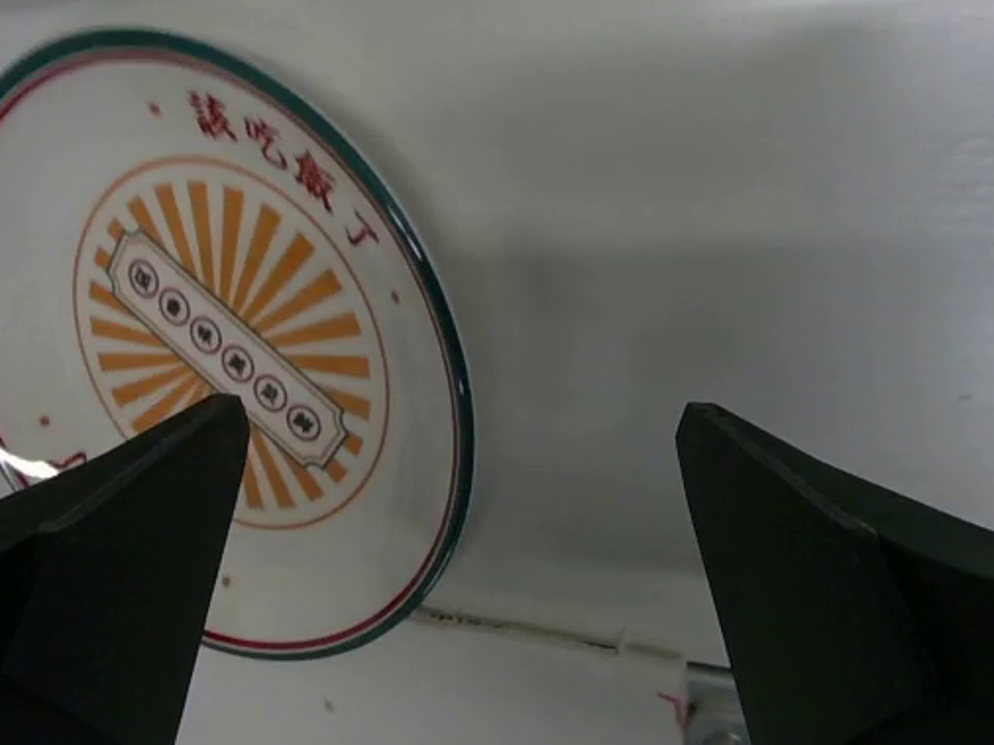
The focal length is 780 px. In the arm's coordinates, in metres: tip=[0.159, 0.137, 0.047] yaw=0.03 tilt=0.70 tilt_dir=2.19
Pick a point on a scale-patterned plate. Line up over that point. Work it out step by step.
Scale-patterned plate: at (164, 234)
Spot straight below the gripper: (556, 328)
Error right in the picture ≈ -0.128 m
Error up in the picture ≈ 0.016 m
Picture right, in the arm's axes = (cos(yaw), sin(yaw)) = (cos(0.03), sin(0.03)) = (1.000, 0.030)
Picture up, in the arm's axes = (-sin(yaw), cos(yaw)) = (-0.030, 1.000)
Move = error right · picture right + error up · picture up = -0.128 · (1.000, 0.030) + 0.016 · (-0.030, 1.000) = (-0.128, 0.012) m
Goal = tip + move = (0.159, 0.137) + (-0.128, 0.012) = (0.031, 0.149) m
Distance to move = √((-0.128)² + 0.012²) = 0.129 m
Lined up already (within 0.02 m)? 0.129 ≥ 0.02, so no
